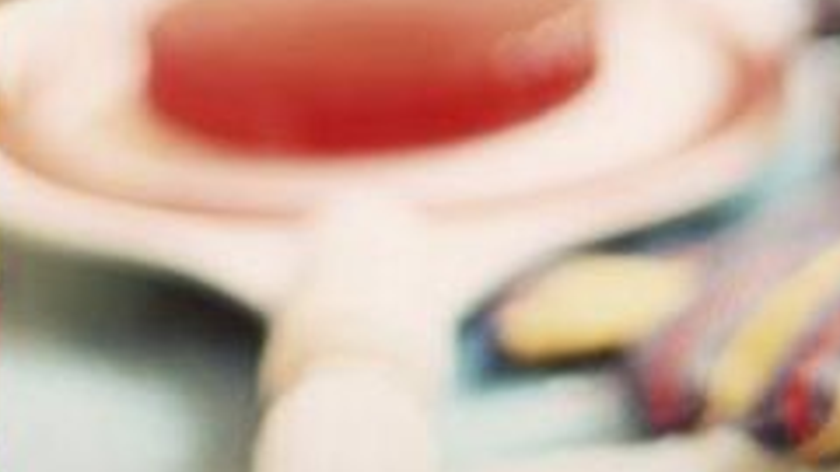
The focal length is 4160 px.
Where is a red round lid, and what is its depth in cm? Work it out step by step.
Location: (372, 50)
Edge pixels: (148, 68), (596, 33)
Size in pixels = √((596 - 148)² + (68 - 33)²) = 449 px
True size ≈ 7.5 cm
Distance = focal length · true size / size in pixels = 4160 · 7.5 / 449 = 69.5 cm
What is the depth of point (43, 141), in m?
0.69
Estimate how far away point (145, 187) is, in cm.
67.2
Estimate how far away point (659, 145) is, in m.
0.69
